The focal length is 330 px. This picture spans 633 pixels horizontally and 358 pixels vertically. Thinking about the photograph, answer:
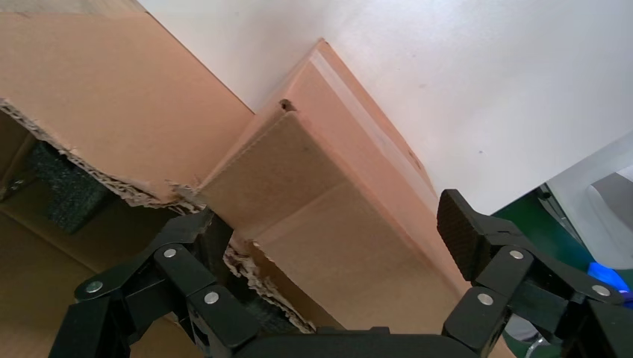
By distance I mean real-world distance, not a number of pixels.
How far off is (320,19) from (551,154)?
0.276 metres

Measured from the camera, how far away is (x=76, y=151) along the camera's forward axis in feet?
0.507

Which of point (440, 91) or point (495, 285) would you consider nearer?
point (495, 285)

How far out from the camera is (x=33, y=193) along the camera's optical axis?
0.395m

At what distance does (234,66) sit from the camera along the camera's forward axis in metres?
0.304

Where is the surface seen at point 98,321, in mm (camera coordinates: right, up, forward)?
(-54, -34, 79)

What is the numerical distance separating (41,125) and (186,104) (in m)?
0.112

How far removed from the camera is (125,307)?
9.3cm

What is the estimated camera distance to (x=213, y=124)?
265 millimetres

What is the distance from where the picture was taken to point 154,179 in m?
0.180

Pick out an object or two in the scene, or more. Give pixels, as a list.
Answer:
- small box (337,201)

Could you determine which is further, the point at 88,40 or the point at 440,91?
the point at 440,91

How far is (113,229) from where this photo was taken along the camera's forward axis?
0.443 meters

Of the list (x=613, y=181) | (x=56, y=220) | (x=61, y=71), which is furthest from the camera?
(x=613, y=181)

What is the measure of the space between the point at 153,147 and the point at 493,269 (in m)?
0.187

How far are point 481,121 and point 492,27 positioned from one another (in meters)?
0.089

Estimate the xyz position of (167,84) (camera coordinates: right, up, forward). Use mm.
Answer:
(-115, 75, 248)

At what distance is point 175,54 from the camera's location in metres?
0.284
